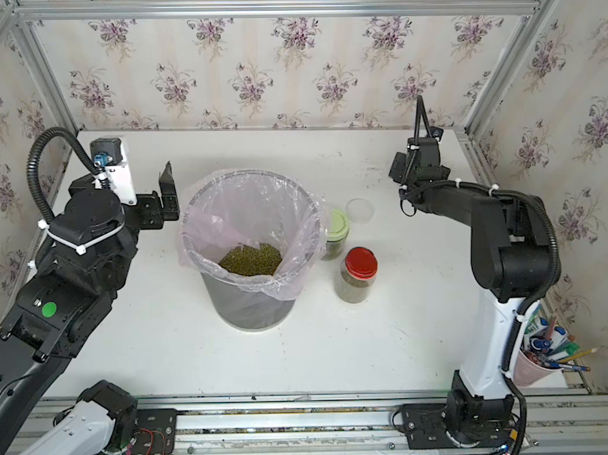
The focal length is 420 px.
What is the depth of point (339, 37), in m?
1.070
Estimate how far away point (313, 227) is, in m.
0.715
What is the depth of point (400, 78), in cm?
116.8
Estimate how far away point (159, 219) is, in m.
0.579
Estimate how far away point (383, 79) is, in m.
1.167
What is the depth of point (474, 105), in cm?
122.5
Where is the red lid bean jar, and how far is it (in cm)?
(360, 262), 82.6 cm
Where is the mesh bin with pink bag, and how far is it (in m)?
(264, 247), 0.943 m
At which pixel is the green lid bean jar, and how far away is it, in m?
(340, 224), 0.913 m
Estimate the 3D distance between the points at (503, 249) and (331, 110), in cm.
73.8
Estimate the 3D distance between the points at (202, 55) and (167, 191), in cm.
60.8
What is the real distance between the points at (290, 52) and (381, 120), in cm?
36.7
